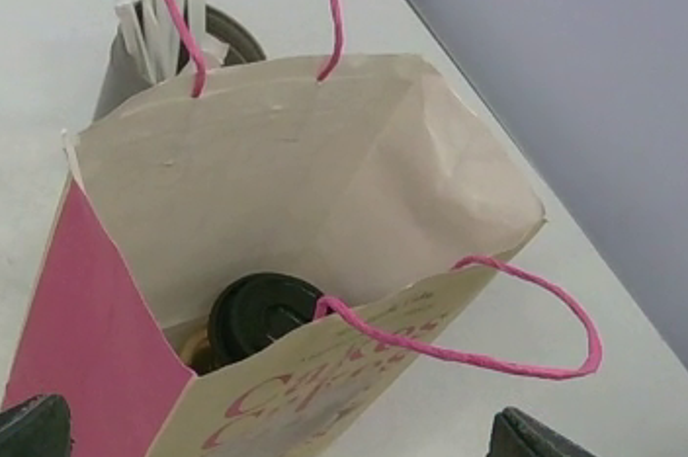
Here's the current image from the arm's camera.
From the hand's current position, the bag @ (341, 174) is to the right.
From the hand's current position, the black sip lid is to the left.
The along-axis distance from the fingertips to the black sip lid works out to 8.9 in.
